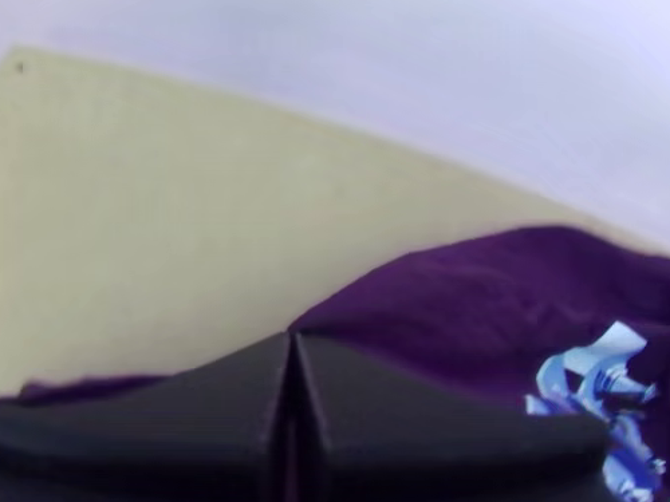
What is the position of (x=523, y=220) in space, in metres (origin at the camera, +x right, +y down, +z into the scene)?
(0.174, -0.026, 0.402)

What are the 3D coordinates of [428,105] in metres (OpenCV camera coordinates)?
(0.106, -0.161, 0.493)

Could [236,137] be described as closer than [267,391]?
No

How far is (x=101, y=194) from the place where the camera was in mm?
284

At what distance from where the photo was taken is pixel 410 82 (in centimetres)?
46.6

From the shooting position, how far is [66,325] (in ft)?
0.80

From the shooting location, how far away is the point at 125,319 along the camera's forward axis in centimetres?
25.8

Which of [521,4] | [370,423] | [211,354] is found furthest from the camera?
[521,4]

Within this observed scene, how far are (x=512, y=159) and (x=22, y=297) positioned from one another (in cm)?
54.3

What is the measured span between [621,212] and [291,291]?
1.847 feet

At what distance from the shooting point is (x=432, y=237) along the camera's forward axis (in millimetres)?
357

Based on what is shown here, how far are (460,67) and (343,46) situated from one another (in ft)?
0.40

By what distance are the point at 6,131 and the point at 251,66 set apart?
0.898 feet

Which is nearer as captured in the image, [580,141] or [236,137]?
[236,137]

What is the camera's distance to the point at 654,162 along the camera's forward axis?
508 millimetres

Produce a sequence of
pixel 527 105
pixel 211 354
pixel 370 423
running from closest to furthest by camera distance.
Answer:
pixel 370 423
pixel 211 354
pixel 527 105

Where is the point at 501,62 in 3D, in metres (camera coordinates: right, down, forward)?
(0.174, -0.189, 0.424)

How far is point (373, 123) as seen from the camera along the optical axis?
1.732 ft

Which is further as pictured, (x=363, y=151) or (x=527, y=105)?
(x=527, y=105)

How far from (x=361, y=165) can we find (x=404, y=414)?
322mm

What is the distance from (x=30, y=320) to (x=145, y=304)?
2.98 inches

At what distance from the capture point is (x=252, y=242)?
12.07 inches

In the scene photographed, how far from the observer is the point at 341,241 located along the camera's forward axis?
0.33m
